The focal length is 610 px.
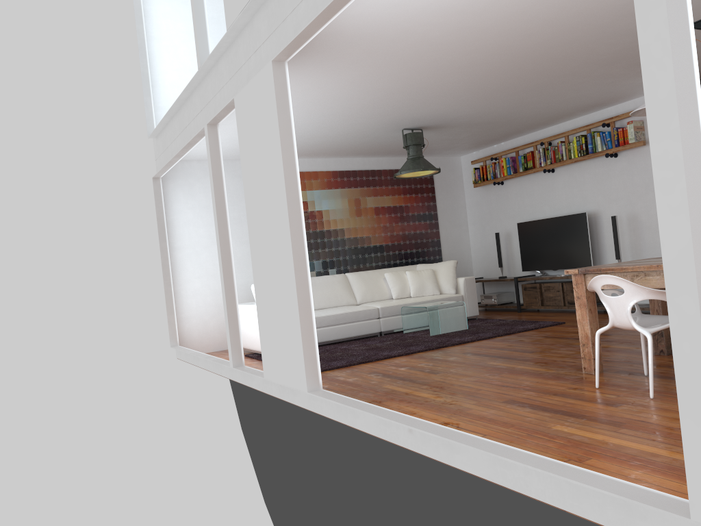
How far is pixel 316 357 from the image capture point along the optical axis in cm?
384

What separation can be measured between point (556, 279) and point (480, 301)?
1.68 metres

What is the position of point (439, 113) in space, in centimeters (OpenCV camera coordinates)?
(99, -167, 677)

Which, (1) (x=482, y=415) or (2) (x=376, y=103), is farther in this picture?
(2) (x=376, y=103)

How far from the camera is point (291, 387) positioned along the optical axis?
402 centimetres

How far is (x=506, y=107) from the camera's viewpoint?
6827 millimetres

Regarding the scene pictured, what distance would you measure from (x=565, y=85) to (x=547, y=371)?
10.5ft

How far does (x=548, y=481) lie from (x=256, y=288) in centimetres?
274

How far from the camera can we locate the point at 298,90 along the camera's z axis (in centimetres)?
535

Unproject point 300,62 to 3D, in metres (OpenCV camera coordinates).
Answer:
(-0.38, -1.53, 4.63)

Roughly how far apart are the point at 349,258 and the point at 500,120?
113 inches

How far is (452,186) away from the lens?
986 centimetres

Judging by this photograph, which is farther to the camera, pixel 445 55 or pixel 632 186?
pixel 632 186

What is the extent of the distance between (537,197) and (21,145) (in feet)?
22.9

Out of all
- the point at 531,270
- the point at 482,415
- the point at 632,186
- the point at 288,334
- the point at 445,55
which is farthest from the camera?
the point at 531,270

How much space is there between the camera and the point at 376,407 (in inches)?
126

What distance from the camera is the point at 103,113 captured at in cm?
857

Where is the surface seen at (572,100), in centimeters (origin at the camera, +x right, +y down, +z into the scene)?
(250, -183, 685)

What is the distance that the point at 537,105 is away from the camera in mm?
6894

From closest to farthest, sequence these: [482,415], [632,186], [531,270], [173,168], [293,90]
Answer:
[482,415] → [293,90] → [632,186] → [173,168] → [531,270]

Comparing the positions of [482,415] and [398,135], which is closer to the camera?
[482,415]

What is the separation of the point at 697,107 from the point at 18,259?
8.05 m

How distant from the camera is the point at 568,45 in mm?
4912
